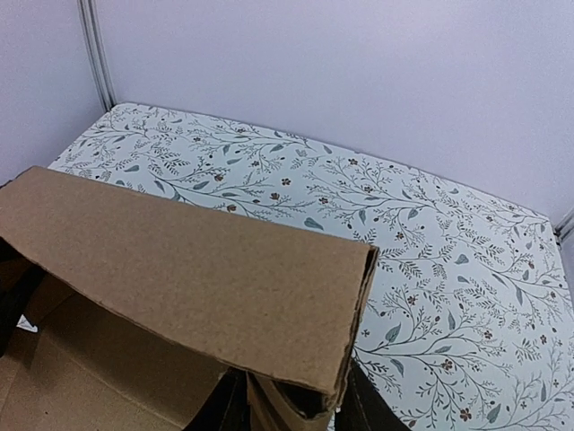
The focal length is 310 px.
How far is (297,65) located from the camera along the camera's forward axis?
51.3 centimetres

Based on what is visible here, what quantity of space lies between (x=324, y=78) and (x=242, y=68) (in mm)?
162

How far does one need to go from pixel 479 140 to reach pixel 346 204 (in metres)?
0.293

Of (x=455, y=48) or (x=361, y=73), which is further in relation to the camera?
(x=361, y=73)

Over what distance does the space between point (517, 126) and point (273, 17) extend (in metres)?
0.484

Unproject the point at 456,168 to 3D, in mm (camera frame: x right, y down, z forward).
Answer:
(342, -92, 555)

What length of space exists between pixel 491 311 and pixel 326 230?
0.976ft

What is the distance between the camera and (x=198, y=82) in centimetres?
59.8

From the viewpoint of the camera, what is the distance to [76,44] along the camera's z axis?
0.522m

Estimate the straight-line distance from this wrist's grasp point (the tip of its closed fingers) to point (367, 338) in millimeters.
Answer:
304

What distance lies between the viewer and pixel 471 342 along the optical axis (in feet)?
1.165

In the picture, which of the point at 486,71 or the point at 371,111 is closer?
the point at 486,71

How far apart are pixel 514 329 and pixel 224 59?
27.77 inches

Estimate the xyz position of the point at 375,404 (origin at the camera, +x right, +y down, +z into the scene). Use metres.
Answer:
(0.022, 0.048, 0.065)

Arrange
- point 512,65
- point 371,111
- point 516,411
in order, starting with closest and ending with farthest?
1. point 516,411
2. point 512,65
3. point 371,111

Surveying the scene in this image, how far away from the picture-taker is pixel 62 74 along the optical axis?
0.517 meters

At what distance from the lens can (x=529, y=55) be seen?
0.345 metres

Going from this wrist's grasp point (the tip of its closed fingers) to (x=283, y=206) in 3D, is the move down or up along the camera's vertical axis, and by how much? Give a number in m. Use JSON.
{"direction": "up", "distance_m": 0.065}

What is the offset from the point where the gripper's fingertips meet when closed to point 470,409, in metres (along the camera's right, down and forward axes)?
(0.236, 0.203, 0.199)

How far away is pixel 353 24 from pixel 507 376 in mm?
592

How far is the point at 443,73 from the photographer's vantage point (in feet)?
1.422

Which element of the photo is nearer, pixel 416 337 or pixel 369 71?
pixel 416 337

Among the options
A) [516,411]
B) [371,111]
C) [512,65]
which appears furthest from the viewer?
[371,111]

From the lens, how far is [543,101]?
386 millimetres

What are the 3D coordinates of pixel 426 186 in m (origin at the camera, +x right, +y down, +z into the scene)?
(0.270, -0.053, 0.555)

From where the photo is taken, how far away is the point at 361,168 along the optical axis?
57.0cm

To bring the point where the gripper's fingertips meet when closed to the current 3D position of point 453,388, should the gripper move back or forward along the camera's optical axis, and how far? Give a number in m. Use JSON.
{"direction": "forward", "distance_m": 0.220}
